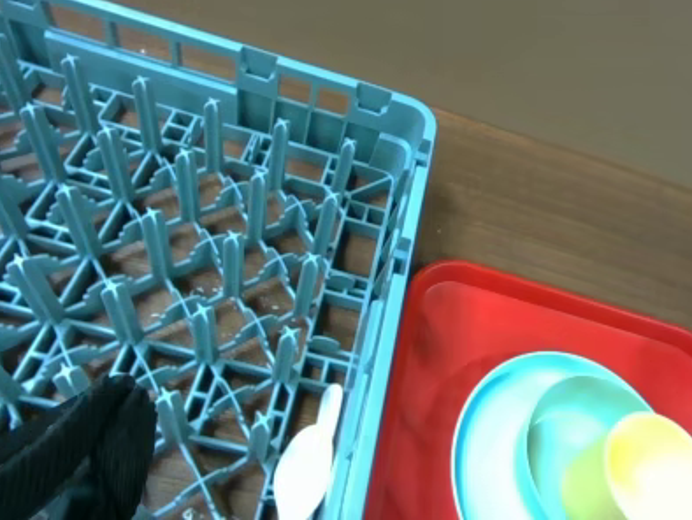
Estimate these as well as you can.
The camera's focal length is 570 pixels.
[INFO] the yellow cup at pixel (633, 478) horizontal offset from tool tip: 12.6 centimeters to the right.
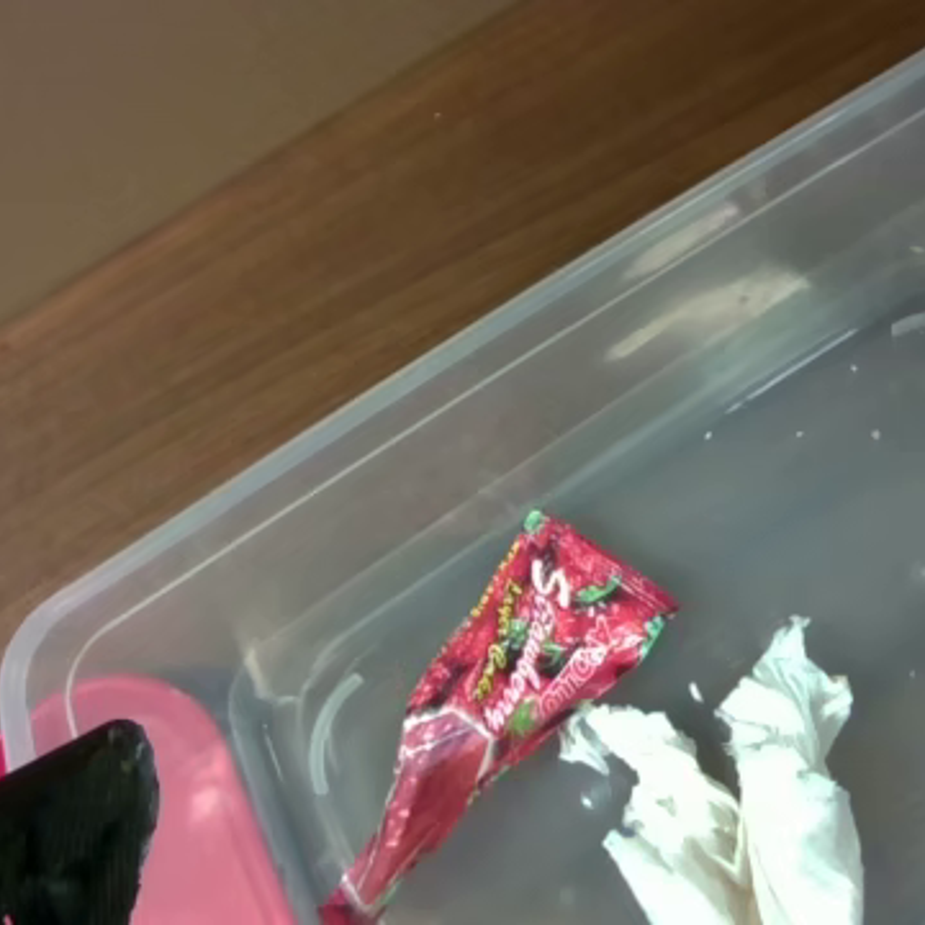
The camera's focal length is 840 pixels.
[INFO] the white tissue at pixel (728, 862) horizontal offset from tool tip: 4.4 centimeters to the right.
